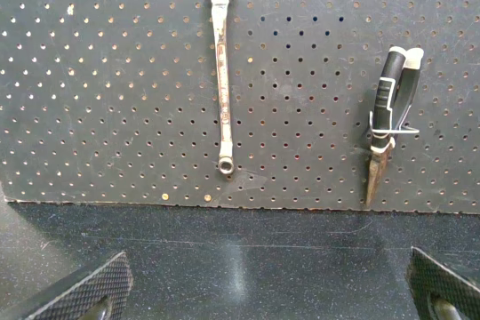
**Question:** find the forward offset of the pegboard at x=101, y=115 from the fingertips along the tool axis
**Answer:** Roughly 23.2 centimeters.

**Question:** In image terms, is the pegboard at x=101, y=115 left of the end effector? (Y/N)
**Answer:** Y.

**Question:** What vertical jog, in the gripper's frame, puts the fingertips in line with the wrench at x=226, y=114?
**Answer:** 2.1 centimeters down.

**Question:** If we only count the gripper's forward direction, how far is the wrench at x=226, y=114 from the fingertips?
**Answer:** Roughly 23.0 centimeters.

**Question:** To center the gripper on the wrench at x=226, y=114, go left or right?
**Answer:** Left.

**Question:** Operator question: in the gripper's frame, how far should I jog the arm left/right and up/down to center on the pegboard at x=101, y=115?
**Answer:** 19.8 centimeters to the left, 2.5 centimeters down.

